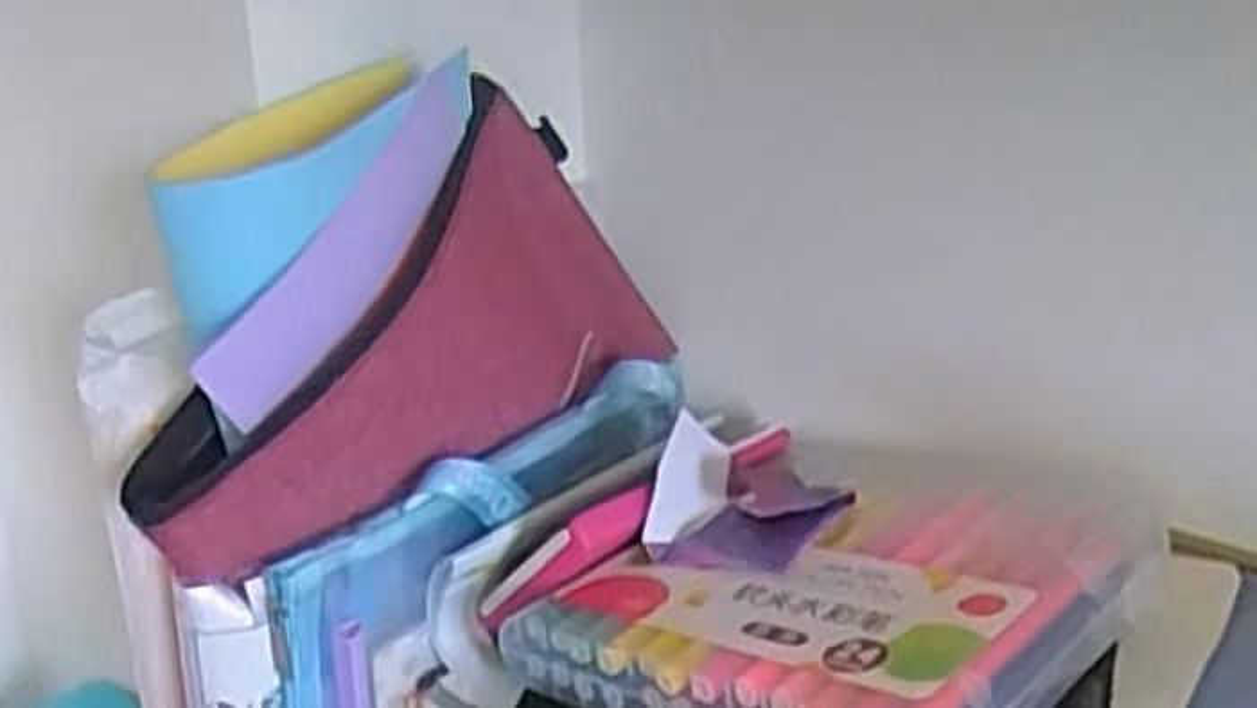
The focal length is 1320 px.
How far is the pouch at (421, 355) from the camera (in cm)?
52.9
